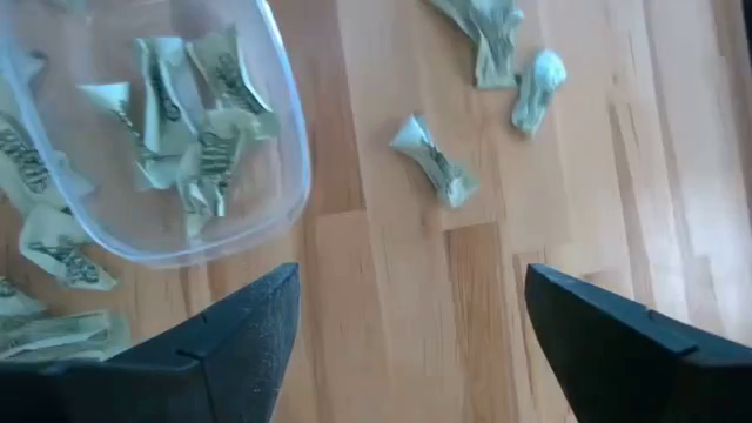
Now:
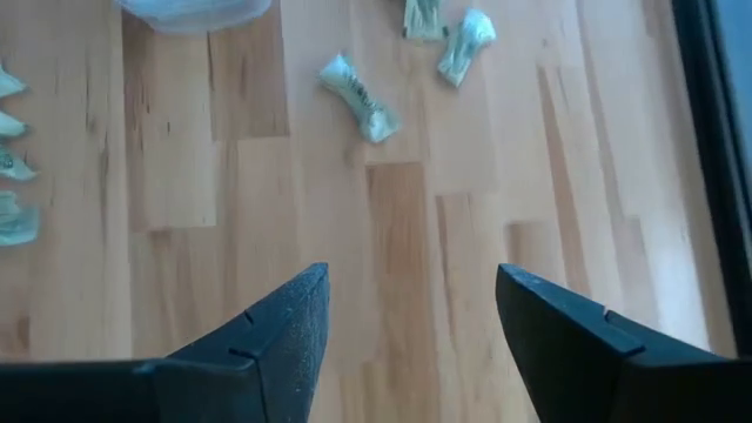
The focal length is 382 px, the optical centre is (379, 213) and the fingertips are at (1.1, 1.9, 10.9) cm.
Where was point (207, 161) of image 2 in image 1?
[285, 244]
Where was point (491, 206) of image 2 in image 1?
[567, 259]
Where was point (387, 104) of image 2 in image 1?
[462, 165]
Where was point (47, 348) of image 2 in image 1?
out of view
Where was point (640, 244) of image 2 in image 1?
[710, 284]
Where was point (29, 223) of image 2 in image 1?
[120, 332]
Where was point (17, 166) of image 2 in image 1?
[102, 278]
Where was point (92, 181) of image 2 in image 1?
[174, 283]
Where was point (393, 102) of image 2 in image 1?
[467, 162]
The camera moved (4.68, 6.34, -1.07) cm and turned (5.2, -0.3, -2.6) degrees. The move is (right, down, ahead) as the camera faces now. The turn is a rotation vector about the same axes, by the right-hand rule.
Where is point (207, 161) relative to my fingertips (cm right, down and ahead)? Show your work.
Match in image 1: (285, 244)
Lens distortion: small
Corrected for the turn = (285, 244) rotated by (-5.2, 0.3, 2.6) degrees = (284, 275)
Disparity in y = 275 - 161 = 114 px
Pixels from centre = 275 - 213 = 62 px
Depth = (focal length * move down - pixels from centre * move ahead) / disparity = (382 * 6.34 - 62 * (-1.07)) / 114 = (2421.88 - (-66.34)) / 114 = 2488.22 / 114 = 21.8 cm
Right of the camera = (x - centre x) * depth / focal length = (207 - 379) * 21.8 / 382 = -9.8 cm
Down from the camera = (y - centre y) * depth / focal length = (161 - 213) * 21.8 / 382 = -3.0 cm
Offset = (right, down, depth) - fingertips = (-9.8, -3.0, 21.8) - (1.1, 1.9, 10.9) = (-10.9, -4.9, 10.9) cm
Between the fingers? no
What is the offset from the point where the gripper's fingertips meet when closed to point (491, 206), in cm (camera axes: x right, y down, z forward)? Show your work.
Match in image 1: (567, 259)
Lens distortion: small
Corrected for the turn = (567, 259) rotated by (-5.2, 0.3, 2.6) degrees = (569, 304)
Disparity in y = 304 - 206 = 98 px
Pixels from centre = 304 - 213 = 91 px
Depth = (focal length * move down - pixels from centre * move ahead) / disparity = (382 * 6.34 - 91 * (-1.07)) / 98 = (2421.88 - (-97.37)) / 98 = 2519.25 / 98 = 25.7 cm
Right of the camera = (x - centre x) * depth / focal length = (491 - 379) * 25.7 / 382 = 7.5 cm
Down from the camera = (y - centre y) * depth / focal length = (206 - 213) * 25.7 / 382 = -0.5 cm
Offset = (right, down, depth) - fingertips = (7.5, -0.5, 25.7) - (1.1, 1.9, 10.9) = (6.4, -2.4, 14.8) cm
Between the fingers? no
